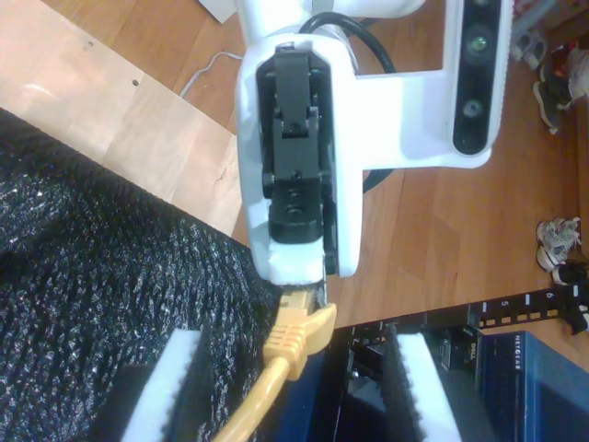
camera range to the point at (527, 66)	3.39 m
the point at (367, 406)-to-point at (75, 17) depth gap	0.91 m
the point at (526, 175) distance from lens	3.08 m
